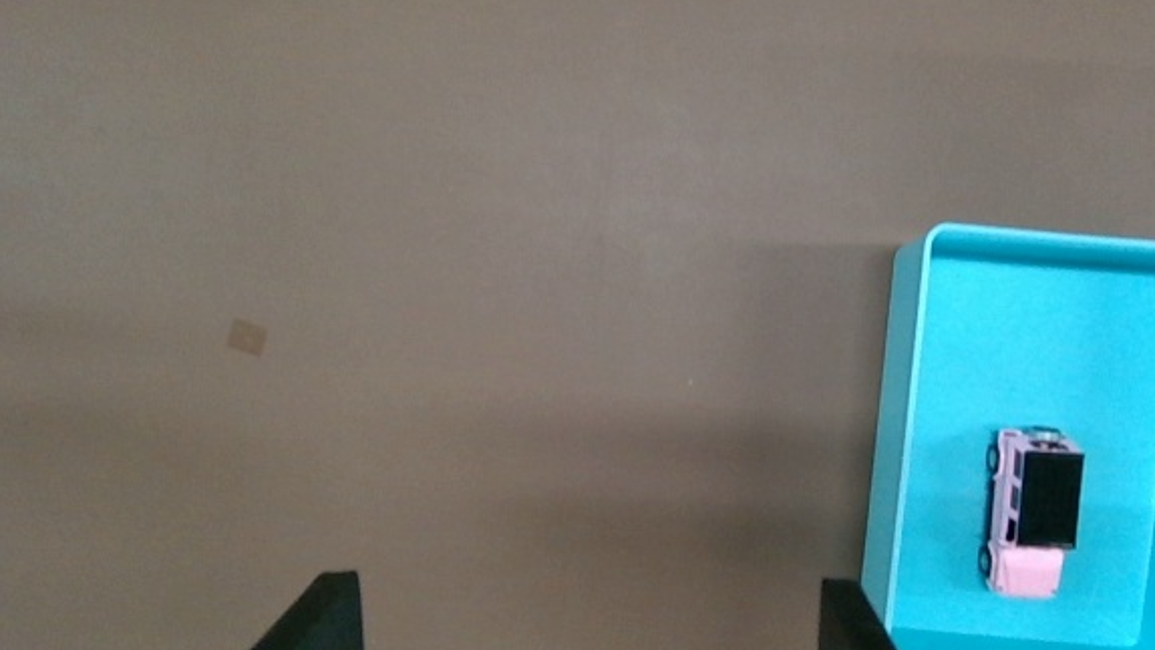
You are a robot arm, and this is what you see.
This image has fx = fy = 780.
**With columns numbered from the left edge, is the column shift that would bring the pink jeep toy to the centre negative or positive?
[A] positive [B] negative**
[B] negative

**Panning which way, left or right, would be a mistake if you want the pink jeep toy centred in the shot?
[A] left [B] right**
[A] left

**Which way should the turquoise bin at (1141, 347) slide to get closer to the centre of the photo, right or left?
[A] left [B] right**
[A] left

